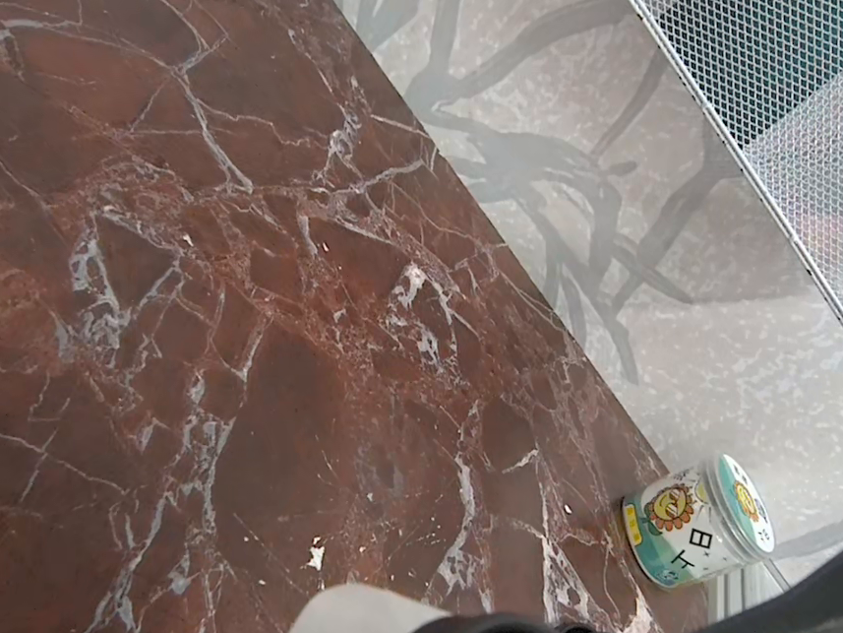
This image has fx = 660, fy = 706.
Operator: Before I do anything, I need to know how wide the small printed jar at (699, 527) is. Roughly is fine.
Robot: 0.11 metres
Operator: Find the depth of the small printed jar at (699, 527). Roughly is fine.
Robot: 0.50 metres
